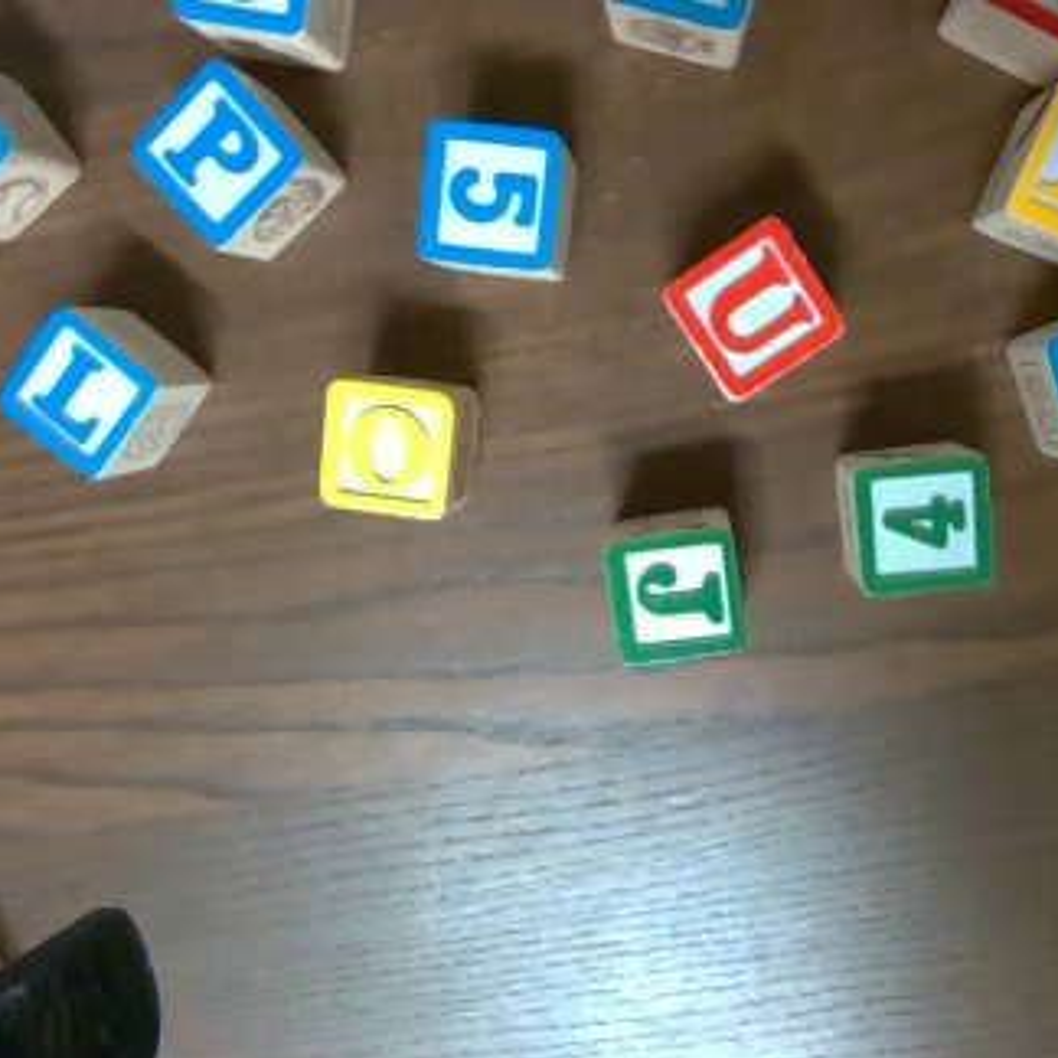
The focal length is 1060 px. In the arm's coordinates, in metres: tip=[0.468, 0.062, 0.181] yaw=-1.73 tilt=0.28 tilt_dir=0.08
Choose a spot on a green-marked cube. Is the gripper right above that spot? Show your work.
Green-marked cube: at (671, 560)
Where the gripper would land: (662, 623)
Offset right in the image ≈ 0.003 m
Offset up in the image ≈ 0.015 m
Image right, in the arm's axes = (cos(yaw), sin(yaw)) = (cos(-1.73), sin(-1.73)) = (-0.159, -0.987)
Image up, in the arm's axes = (-sin(yaw), cos(yaw)) = (0.987, -0.159)
Move = offset right × image right + offset up × image up = 0.003 × (-0.159, -0.987) + 0.015 × (0.987, -0.159) = (0.014, -0.005) m
New position = tip + move = (0.468, 0.062) + (0.014, -0.005) = (0.482, 0.057) m
Length of the move = √(0.014² + (-0.005)²) = 0.015 m
Lined up (within 0.02 m)? 0.015 < 0.02, so yes
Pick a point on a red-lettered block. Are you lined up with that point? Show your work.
Red-lettered block: at (749, 305)
Where the gripper would land: (662, 623)
Offset right in the image ≈ 0.019 m
Offset up in the image ≈ 0.072 m
Image right, in the arm's axes = (cos(yaw), sin(yaw)) = (cos(-1.73), sin(-1.73)) = (-0.159, -0.987)
Image up, in the arm's axes = (-sin(yaw), cos(yaw)) = (0.987, -0.159)
Move = offset right × image right + offset up × image up = 0.019 × (-0.159, -0.987) + 0.072 × (0.987, -0.159) = (0.068, -0.030) m
New position = tip + move = (0.468, 0.062) + (0.068, -0.030) = (0.536, 0.032) m
Length of the move = √(0.068² + (-0.030)²) = 0.074 m
Lined up (within 0.02 m)? 0.074 ≥ 0.02, so no
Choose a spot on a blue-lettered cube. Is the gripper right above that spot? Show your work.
Blue-lettered cube: at (226, 151)
Where the gripper would land: (662, 623)
Offset right in the image ≈ -0.097 m
Offset up in the image ≈ 0.106 m
Image right, in the arm's axes = (cos(yaw), sin(yaw)) = (cos(-1.73), sin(-1.73)) = (-0.159, -0.987)
Image up, in the arm's axes = (-sin(yaw), cos(yaw)) = (0.987, -0.159)
Move = offset right × image right + offset up × image up = -0.097 × (-0.159, -0.987) + 0.106 × (0.987, -0.159) = (0.120, 0.079) m
New position = tip + move = (0.468, 0.062) + (0.120, 0.079) = (0.588, 0.141) m
Length of the move = √(0.120² + 0.079²) = 0.144 m
Lined up (within 0.02 m)? 0.144 ≥ 0.02, so no
